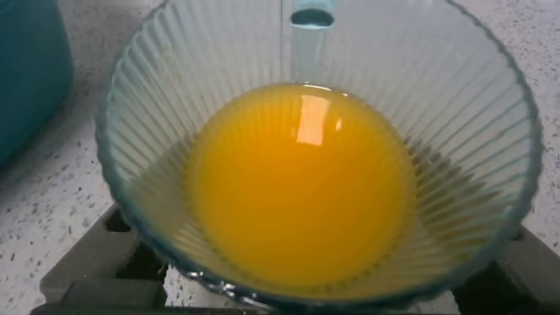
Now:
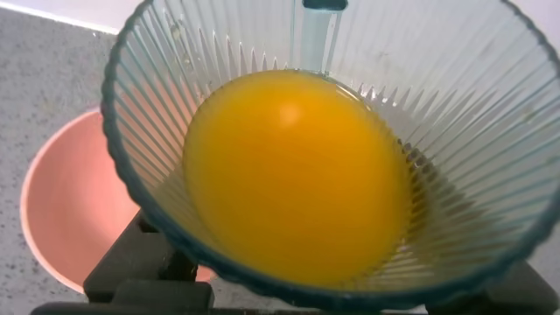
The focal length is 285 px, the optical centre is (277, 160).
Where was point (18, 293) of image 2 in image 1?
out of view
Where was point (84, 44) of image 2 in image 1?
[498, 16]
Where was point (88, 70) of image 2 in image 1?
[526, 49]
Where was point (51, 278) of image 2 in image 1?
out of view
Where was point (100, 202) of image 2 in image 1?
out of view
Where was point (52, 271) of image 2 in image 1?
out of view
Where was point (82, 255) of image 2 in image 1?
out of view
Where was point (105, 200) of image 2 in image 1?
out of view
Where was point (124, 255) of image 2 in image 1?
on the gripper
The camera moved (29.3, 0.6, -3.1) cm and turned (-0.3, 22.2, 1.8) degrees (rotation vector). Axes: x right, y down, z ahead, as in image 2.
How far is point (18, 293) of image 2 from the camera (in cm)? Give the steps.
Match in image 1: out of view, so can't triangulate
Estimated depth ≈ 20.0 cm
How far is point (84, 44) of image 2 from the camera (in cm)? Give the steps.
Match in image 1: (498, 16)
Lens distortion: small
Corrected for the turn = (498, 16) rotated by (0.3, -22.2, -1.8) degrees = (353, 36)
Parallax in x = 353 - 84 = 269 px
Pixels from centre = 353 - 277 = 76 px
Depth = (focal length · move right - pixels from centre · move ahead) / parallax = (285 · 29.3 - 76 · (-3.1)) / 269 = (8350.5 - (-235.6)) / 269 = 8586.1 / 269 = 31.9 cm
